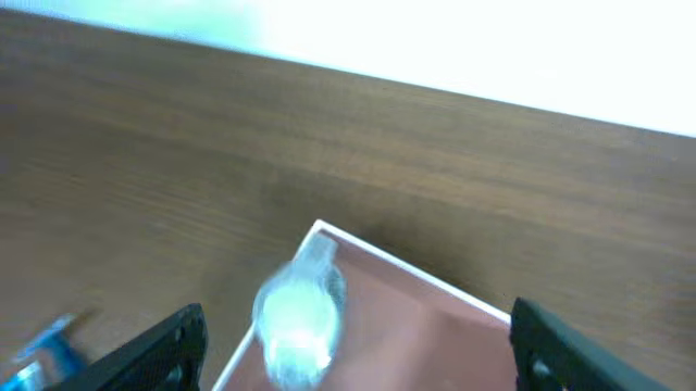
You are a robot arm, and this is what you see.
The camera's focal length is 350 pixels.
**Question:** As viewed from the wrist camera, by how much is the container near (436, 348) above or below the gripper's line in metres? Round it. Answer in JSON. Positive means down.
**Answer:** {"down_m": 0.18}

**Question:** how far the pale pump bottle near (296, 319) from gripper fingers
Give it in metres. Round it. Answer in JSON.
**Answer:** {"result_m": 0.08}

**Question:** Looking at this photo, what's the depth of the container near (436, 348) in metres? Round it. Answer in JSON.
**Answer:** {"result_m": 0.31}

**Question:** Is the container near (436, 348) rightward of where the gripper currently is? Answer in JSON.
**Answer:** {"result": true}

